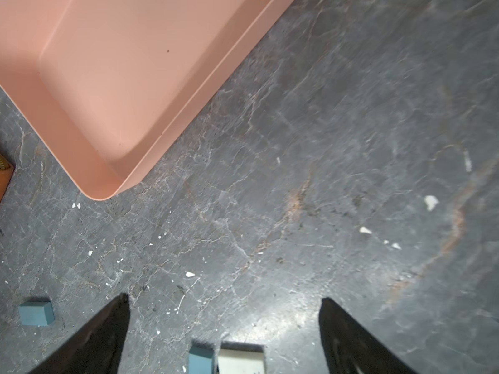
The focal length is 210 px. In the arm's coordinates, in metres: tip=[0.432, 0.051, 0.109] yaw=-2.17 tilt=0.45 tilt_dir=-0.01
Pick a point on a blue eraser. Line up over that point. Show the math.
Blue eraser: at (201, 361)
Going straight down, the gripper lands at: (256, 234)
Error right in the picture: about -0.052 m
Error up in the picture: about -0.125 m
Picture right, in the arm's axes = (cos(yaw), sin(yaw)) = (cos(-2.17), sin(-2.17)) = (-0.564, -0.826)
Picture up, in the arm's axes = (-sin(yaw), cos(yaw)) = (0.826, -0.564)
Move = error right * picture right + error up * picture up = -0.052 * (-0.564, -0.826) + (-0.125) * (0.826, -0.564) = (-0.074, 0.113) m
Target = tip + move = (0.432, 0.051) + (-0.074, 0.113) = (0.358, 0.164) m
Distance to move = sqrt((-0.074)^2 + 0.113^2) = 0.135 m
Lined up to begin with (within 0.02 m)? 0.135 >= 0.02, so no
